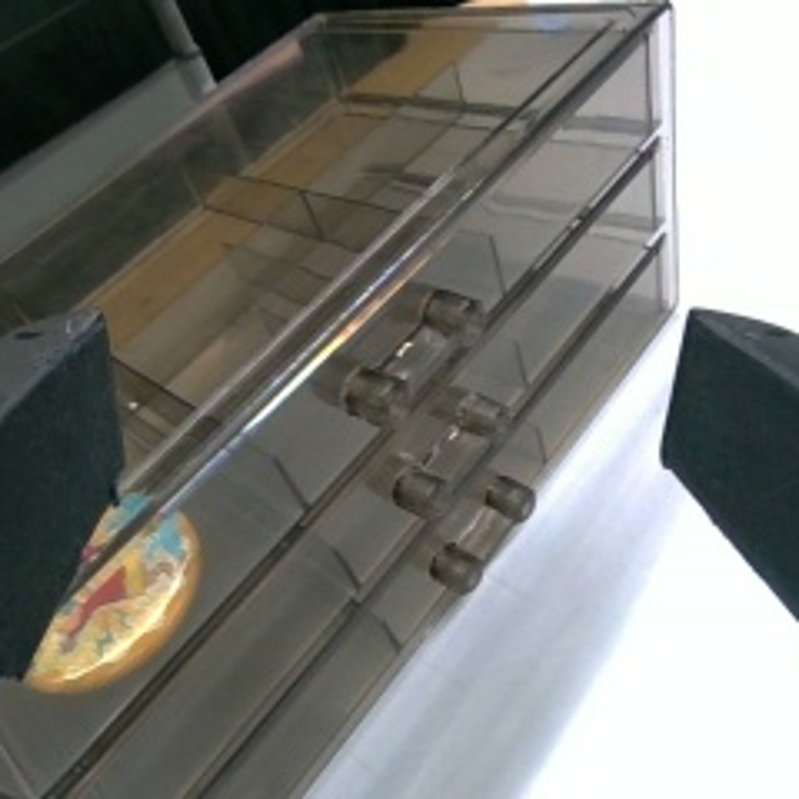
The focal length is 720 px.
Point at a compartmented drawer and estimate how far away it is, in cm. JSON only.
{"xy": [374, 261], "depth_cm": 14.6}
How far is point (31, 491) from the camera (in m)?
0.079
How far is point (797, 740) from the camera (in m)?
0.156
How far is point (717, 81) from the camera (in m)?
0.338
